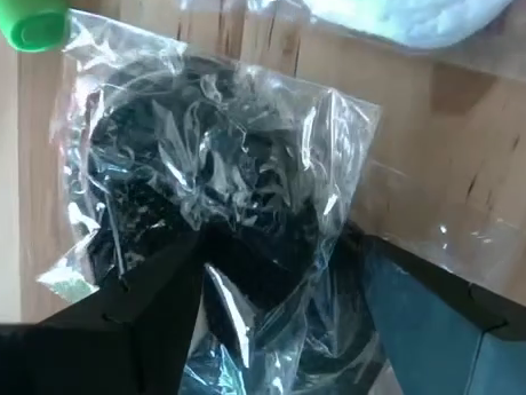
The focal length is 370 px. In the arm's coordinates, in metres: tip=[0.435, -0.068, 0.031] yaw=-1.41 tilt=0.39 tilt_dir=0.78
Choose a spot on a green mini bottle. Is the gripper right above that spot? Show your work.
Green mini bottle: pixel (12, 9)
Spot straight below the gripper: (282, 256)
Gap right in the image ≈ -0.081 m
Gap up in the image ≈ 0.076 m
Image right, in the arm's axes = (cos(yaw), sin(yaw)) = (cos(-1.41), sin(-1.41)) = (0.160, -0.987)
Image up, in the arm's axes = (-sin(yaw), cos(yaw)) = (0.987, 0.160)
Move = gap right × image right + gap up × image up = -0.081 × (0.160, -0.987) + 0.076 × (0.987, 0.160) = (0.062, 0.092) m
Goal = tip + move = (0.435, -0.068) + (0.062, 0.092) = (0.497, 0.024) m
Distance to move = √(0.062² + 0.092²) = 0.111 m
Lined up (within 0.02 m)? 0.111 ≥ 0.02, so no
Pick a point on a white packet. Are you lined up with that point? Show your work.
White packet: pixel (406, 7)
Spot straight below the gripper: (282, 256)
Gap right in the image ≈ 0.033 m
Gap up in the image ≈ 0.065 m
Image right, in the arm's axes = (cos(yaw), sin(yaw)) = (cos(-1.41), sin(-1.41)) = (0.160, -0.987)
Image up, in the arm's axes = (-sin(yaw), cos(yaw)) = (0.987, 0.160)
Move = gap right × image right + gap up × image up = 0.033 × (0.160, -0.987) + 0.065 × (0.987, 0.160) = (0.069, -0.022) m
Goal = tip + move = (0.435, -0.068) + (0.069, -0.022) = (0.504, -0.090) m
Distance to move = √(0.069² + (-0.022)²) = 0.072 m
Lined up (within 0.02 m)? 0.072 ≥ 0.02, so no
